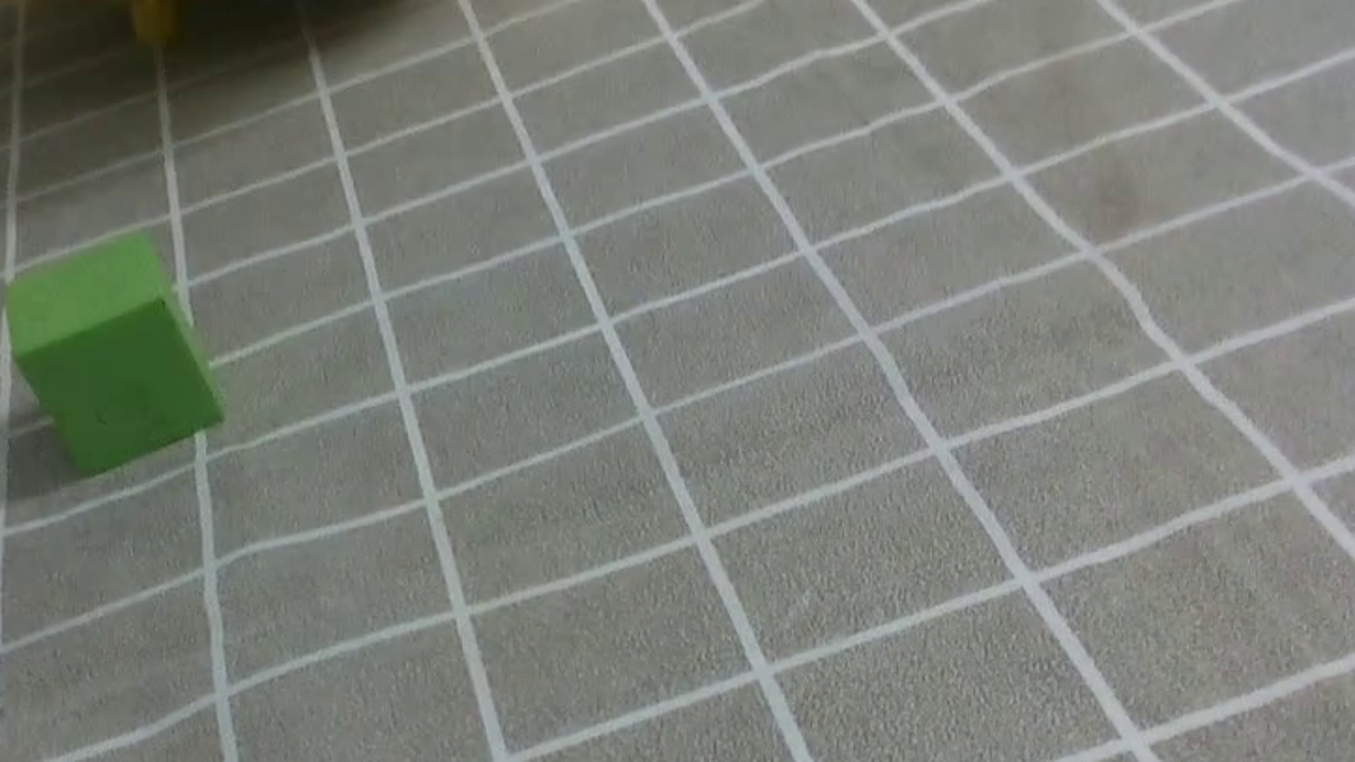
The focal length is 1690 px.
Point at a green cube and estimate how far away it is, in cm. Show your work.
Pixel: (105, 354)
Edge pixels: (66, 257), (146, 451)
Size in pixels = √((146 - 66)² + (451 - 257)²) = 210 px
Physical size ≈ 4.9 cm
Depth = focal length × physical size / size in pixels = 1690 × 4.9 / 210 = 39.4 cm
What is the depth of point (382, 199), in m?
0.46
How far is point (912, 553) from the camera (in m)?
0.31
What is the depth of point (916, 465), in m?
0.33
